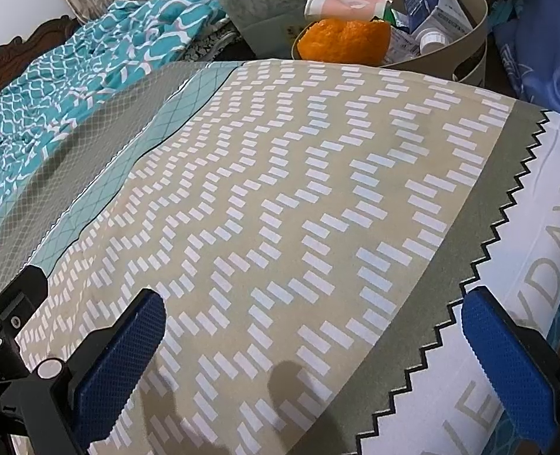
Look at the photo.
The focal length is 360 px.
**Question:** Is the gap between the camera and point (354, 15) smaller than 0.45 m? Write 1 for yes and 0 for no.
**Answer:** 1

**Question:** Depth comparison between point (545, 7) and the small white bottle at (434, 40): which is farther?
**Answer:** point (545, 7)

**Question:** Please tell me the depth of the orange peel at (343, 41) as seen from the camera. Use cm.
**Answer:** about 26.5 cm

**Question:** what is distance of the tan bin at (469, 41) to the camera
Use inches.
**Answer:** about 9.7 in

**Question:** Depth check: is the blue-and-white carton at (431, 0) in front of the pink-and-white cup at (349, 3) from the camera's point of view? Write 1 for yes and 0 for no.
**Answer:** 1

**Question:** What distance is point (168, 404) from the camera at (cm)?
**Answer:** about 15.7 cm

